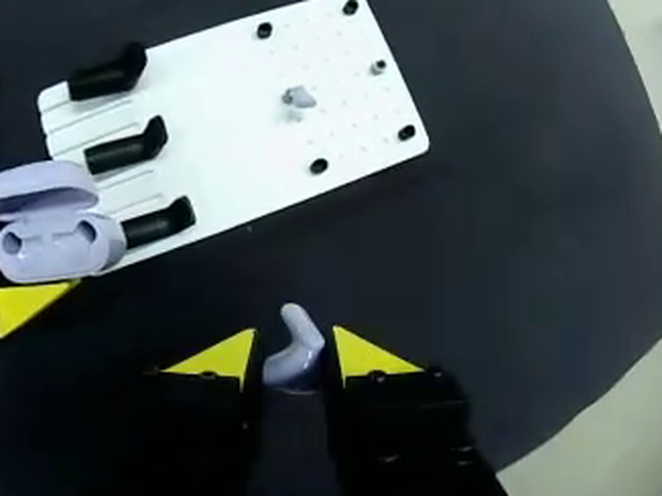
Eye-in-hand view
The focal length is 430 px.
Prompt: Need depth of the surface at (604,267) from the camera.
Response: About 410 millimetres from the camera.

Prompt: Estimate depth: the surface at (567,450).
Response: Estimated at 410 millimetres.

Prompt: Is the surface at (468,348) at less than 700 millimetres from the camera? Yes or no?
Response: yes

Prompt: Quick check: how far is the board at (354,72) from the surface at (433,112)?
Response: Around 79 millimetres.

Prompt: What's the depth of the board at (354,72) in this frame?
Response: 335 millimetres, roughly.

